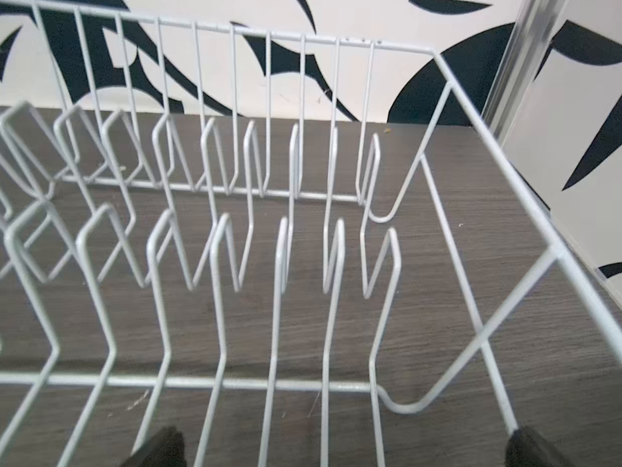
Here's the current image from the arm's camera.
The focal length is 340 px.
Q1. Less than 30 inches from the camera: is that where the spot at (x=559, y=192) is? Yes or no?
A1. yes

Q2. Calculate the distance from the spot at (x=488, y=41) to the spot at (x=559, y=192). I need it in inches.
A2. 7.9

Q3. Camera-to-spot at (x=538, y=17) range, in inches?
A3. 15.1

